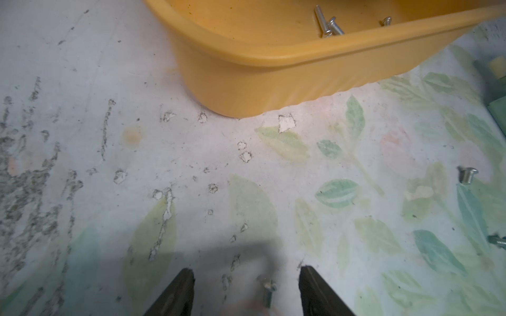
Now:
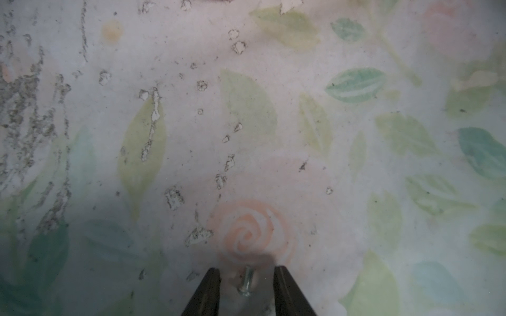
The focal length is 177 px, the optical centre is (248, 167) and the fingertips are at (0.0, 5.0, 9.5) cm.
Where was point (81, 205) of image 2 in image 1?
[74, 314]
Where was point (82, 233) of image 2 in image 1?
out of view
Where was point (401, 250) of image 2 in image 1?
out of view
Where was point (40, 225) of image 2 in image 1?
out of view
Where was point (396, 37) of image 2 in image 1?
[363, 157]
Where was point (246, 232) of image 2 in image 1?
out of view
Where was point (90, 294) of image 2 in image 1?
out of view
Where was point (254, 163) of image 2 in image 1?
[257, 262]
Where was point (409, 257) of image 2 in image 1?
out of view
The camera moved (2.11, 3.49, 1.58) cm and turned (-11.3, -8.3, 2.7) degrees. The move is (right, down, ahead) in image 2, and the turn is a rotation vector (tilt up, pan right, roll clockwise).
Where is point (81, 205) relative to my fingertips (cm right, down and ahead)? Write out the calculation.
Match in image 1: (74, 314)
Lens distortion: small
Corrected for the turn = (74, 314) rotated by (11.3, 8.3, -2.7) degrees = (139, 257)
Disparity in x = 139 - 81 = 58 px
Pixels from centre = 139 - 248 = -109 px
Depth = (focal length * move right - pixels from centre * move ahead) / disparity = (177 * 2.11 - (-109) * 1.58) / 58 = (373.47 - (-172.22)) / 58 = 545.69 / 58 = 9.4 cm
Right of the camera = (x - centre x) * depth / focal length = (81 - 248) * 9.4 / 177 = -8.9 cm
Down from the camera = (y - centre y) * depth / focal length = (205 - 167) * 9.4 / 177 = 2.0 cm
Offset = (right, down, depth) - fingertips = (-8.9, 2.0, 9.4) - (0.0, 5.0, 9.5) = (-8.9, -3.0, -0.1) cm
Between the fingers? no
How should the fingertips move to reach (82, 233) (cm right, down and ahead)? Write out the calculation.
Match in image 1: out of view, so can't triangulate
Estimated depth ≈ 9.6 cm
Right of the camera ≈ -9.0 cm
Down from the camera ≈ 3.3 cm
Offset = (right, down, depth) - fingertips = (-9.0, 3.3, 9.6) - (0.0, 5.0, 9.5) = (-9.0, -1.7, 0.1) cm
Between the fingers? no
